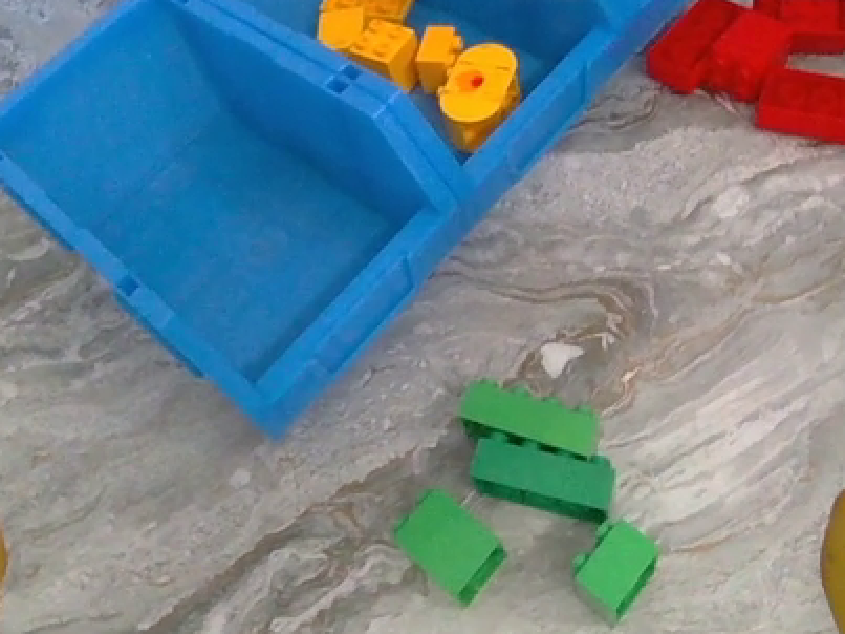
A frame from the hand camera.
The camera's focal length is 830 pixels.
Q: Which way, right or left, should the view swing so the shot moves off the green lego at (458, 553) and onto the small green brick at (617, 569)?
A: Right.
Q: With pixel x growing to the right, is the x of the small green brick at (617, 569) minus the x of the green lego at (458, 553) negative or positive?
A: Positive.
